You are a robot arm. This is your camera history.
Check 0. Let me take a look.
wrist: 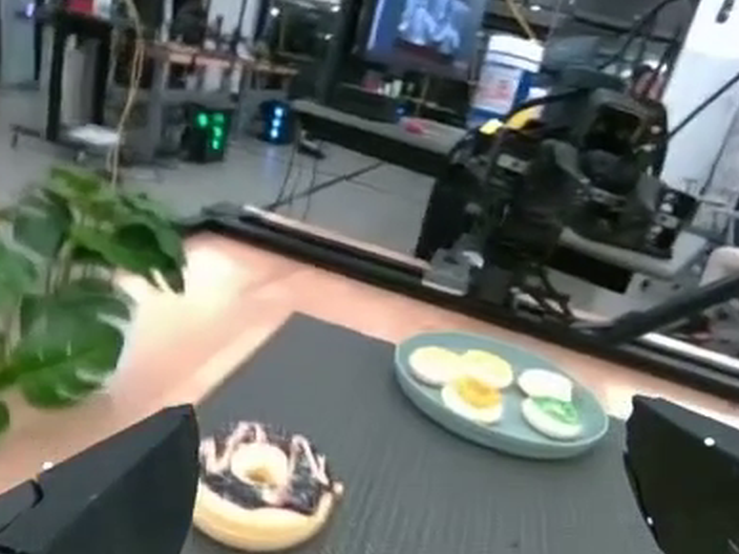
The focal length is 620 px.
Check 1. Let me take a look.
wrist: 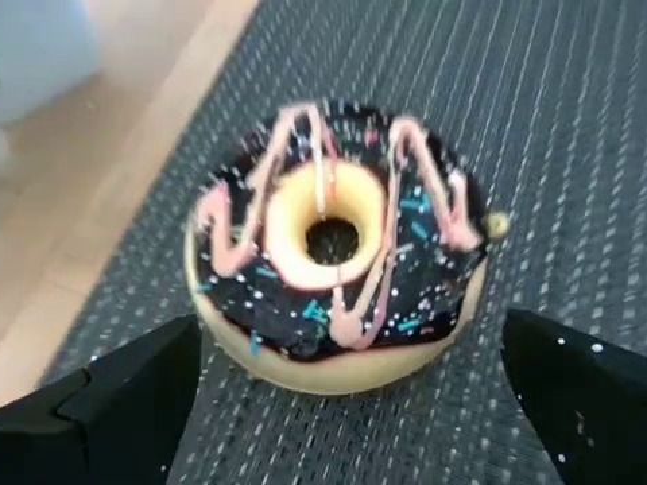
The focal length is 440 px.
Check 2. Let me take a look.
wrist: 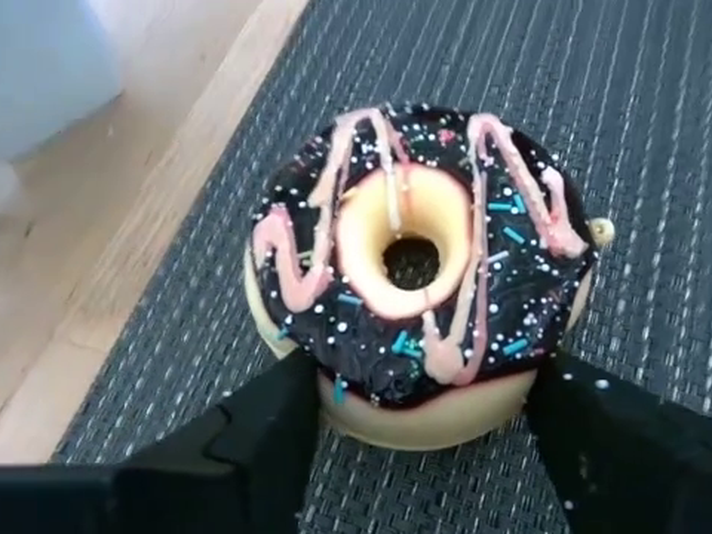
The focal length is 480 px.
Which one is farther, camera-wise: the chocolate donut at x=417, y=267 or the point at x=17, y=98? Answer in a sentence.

The point at x=17, y=98 is deeper.

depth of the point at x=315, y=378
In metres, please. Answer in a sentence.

It's roughly 0.096 m from the lens.

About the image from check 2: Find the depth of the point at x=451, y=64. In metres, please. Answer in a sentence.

I'd estimate 0.162 m.

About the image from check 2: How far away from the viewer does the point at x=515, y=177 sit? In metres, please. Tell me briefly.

Around 0.106 m.

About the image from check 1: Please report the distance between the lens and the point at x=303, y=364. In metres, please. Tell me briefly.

Maybe 0.105 m.

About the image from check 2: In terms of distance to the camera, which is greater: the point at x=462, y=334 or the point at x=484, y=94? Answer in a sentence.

The farther one is the point at x=484, y=94.

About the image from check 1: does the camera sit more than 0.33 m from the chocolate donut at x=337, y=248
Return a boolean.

false

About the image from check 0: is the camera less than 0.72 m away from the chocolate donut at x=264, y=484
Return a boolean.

true

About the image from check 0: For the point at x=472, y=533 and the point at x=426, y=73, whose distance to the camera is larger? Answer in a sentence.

The farther one is the point at x=426, y=73.

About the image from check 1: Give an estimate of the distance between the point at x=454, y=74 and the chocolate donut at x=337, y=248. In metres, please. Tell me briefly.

About 0.087 m apart.

